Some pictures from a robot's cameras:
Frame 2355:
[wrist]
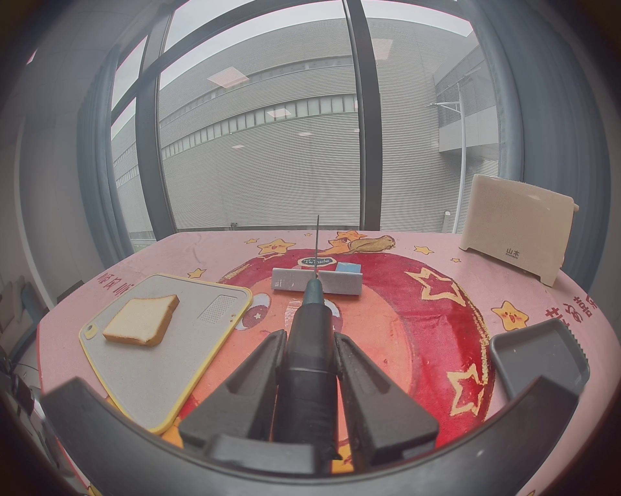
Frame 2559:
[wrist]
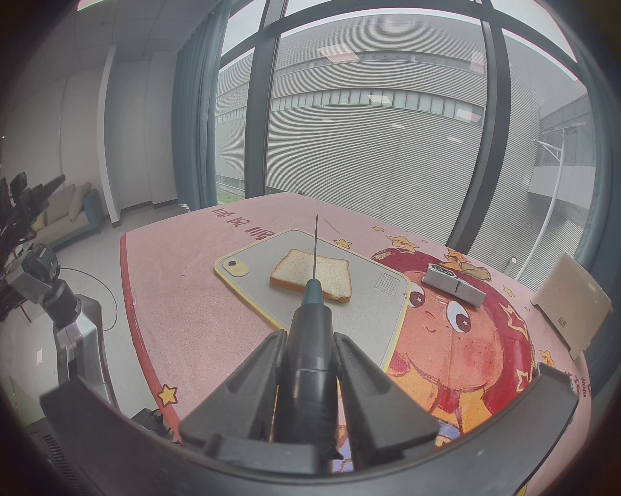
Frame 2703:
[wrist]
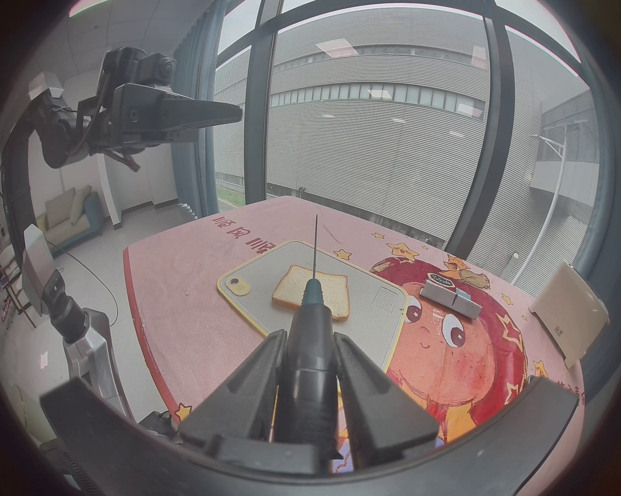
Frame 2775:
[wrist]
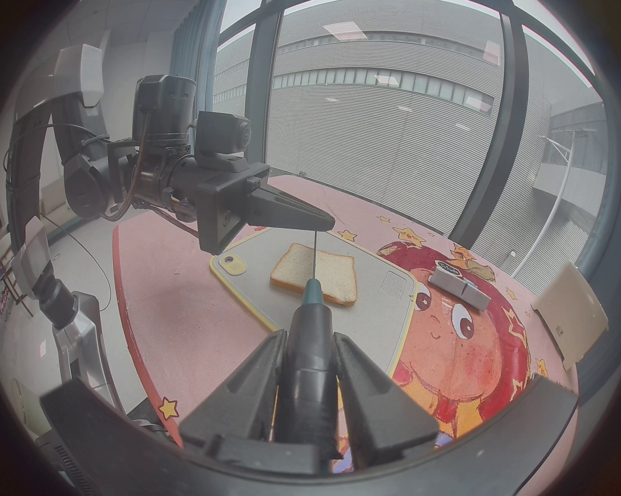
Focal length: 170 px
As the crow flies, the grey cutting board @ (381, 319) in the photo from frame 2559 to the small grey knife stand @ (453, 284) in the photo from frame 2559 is 164 mm.
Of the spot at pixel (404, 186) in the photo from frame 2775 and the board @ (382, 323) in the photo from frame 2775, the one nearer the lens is the board @ (382, 323) in the photo from frame 2775.
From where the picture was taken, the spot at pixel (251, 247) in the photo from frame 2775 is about 256 mm away.
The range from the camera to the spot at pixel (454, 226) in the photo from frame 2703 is 691 mm.
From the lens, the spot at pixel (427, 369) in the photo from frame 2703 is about 154 mm away.
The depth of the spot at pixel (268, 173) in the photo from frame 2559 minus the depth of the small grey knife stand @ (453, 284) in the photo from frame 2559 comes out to 1135 mm.
